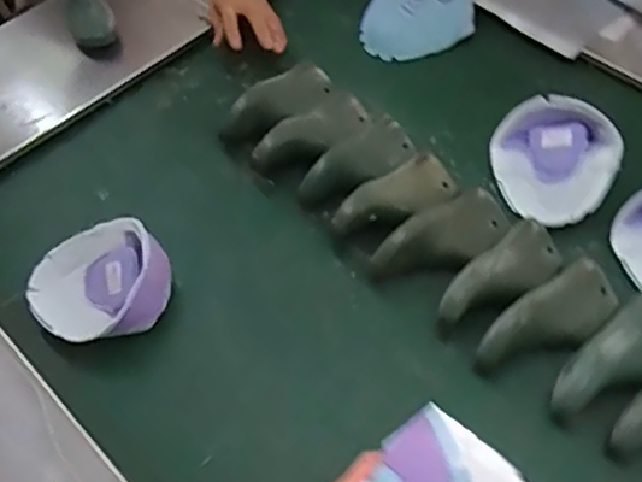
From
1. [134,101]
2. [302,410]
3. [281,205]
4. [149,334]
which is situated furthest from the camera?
[134,101]

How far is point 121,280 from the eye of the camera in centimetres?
77.3

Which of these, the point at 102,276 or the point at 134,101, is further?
the point at 134,101

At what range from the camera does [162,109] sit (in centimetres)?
98.6

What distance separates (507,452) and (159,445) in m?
0.351

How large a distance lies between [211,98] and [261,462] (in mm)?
519

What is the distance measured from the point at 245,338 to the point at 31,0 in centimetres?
73.2

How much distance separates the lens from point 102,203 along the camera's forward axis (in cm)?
88.6

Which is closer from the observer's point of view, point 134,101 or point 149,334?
point 149,334

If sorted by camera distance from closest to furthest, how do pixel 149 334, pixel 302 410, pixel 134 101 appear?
pixel 302 410 → pixel 149 334 → pixel 134 101

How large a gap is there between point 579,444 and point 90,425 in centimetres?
50.0

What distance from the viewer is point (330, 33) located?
1031 mm

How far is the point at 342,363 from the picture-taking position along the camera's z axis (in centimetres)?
73.8

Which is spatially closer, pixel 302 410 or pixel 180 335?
pixel 302 410

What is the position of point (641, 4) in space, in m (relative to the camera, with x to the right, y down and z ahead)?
(0.425, -0.314, 0.927)

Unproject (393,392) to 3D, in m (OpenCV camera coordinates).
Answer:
(0.073, 0.153, 0.717)

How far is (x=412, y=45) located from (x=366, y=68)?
76 mm

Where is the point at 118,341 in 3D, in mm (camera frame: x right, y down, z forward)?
(-219, 109, 777)

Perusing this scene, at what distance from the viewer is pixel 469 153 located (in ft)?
2.984

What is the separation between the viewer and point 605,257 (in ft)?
2.577

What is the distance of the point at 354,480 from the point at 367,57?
657mm

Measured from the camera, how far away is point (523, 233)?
77.6 centimetres

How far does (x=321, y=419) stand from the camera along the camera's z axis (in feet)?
2.309
